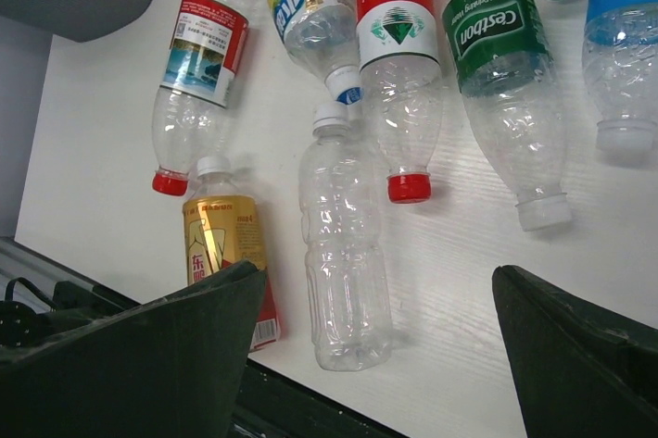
Looking at the gripper, you'd find the red cap at (410, 185) off to the right in this shot.
If the white cap at (546, 212) were picked up and set down at the red cap at (410, 185), it would have traveled across the image to the left.
Looking at the image, the bottle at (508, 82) is positioned relative to the red cap at (410, 185) in this vertical direction: up.
Compared with the jaws, the bottle is further to the right in the image.
Vertical direction in the photo, the white cap at (546, 212) to the bottle: up.
